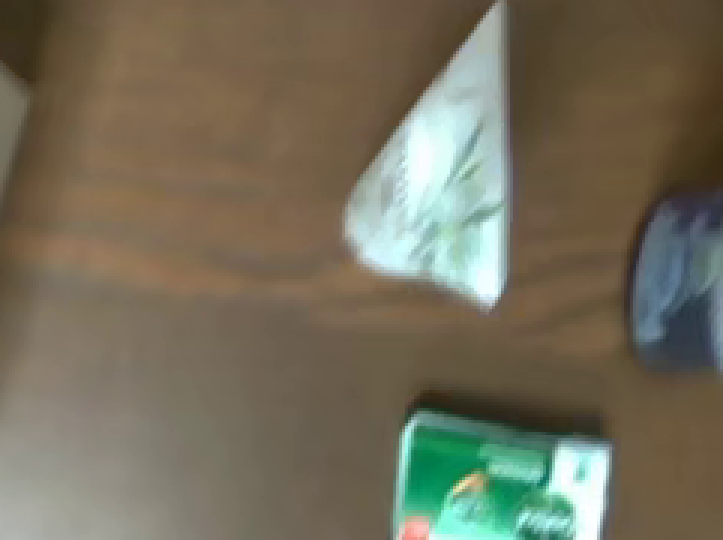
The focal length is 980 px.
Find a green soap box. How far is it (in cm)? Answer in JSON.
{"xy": [499, 487], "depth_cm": 40.6}
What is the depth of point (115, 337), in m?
0.431
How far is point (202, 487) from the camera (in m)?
0.424
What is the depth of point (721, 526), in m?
0.439
